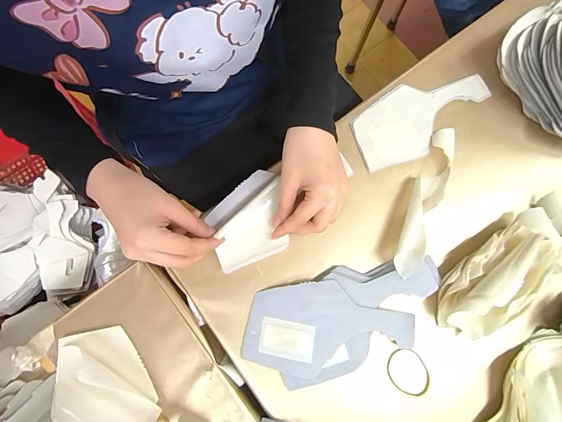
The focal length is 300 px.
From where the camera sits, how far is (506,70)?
1.163 ft

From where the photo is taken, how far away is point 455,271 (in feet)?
1.02

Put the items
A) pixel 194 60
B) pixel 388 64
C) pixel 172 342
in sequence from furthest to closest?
pixel 388 64, pixel 172 342, pixel 194 60

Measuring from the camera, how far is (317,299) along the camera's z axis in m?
0.31

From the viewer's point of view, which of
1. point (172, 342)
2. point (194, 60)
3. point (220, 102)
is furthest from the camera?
point (220, 102)

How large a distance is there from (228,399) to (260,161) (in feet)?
1.06

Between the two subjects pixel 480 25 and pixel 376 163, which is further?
pixel 480 25

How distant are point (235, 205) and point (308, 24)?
20.9 cm

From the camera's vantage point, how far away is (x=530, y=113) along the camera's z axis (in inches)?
14.00

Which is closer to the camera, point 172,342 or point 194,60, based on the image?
point 194,60

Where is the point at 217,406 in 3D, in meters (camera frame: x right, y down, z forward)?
(-0.065, 0.198, 0.300)

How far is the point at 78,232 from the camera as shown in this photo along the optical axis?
634mm

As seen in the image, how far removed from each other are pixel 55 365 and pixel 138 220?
18.6cm

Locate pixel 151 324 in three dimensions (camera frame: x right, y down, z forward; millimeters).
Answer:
(-137, 120, 315)

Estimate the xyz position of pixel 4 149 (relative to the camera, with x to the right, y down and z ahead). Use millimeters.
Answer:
(-635, -142, 683)

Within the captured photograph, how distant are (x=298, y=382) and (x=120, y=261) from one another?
1.446 feet

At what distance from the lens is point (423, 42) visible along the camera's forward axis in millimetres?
1256

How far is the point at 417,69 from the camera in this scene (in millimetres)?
384

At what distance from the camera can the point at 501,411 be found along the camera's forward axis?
0.943 feet

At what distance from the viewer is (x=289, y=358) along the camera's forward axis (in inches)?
11.72

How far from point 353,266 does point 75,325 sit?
307 millimetres

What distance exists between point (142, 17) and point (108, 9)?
0.086ft
